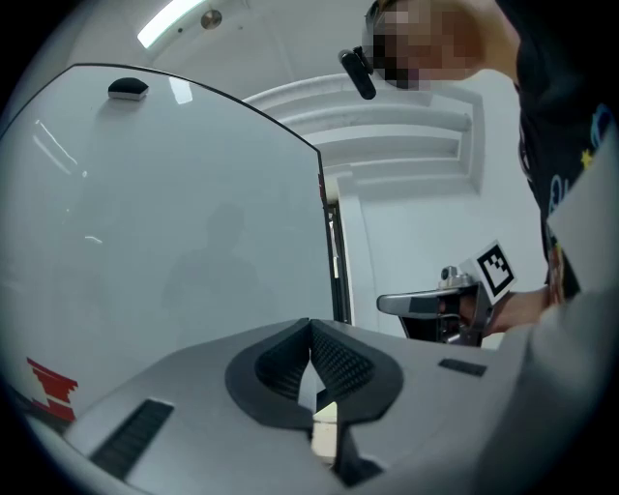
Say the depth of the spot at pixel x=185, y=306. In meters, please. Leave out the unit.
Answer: 0.186
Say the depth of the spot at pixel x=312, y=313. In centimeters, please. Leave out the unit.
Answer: 35.4
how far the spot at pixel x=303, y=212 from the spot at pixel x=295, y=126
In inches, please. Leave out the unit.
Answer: 27.3
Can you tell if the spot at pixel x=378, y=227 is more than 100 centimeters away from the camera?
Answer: No
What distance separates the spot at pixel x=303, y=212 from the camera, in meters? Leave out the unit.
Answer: 0.428
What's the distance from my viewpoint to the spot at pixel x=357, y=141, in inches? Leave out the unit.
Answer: 33.2
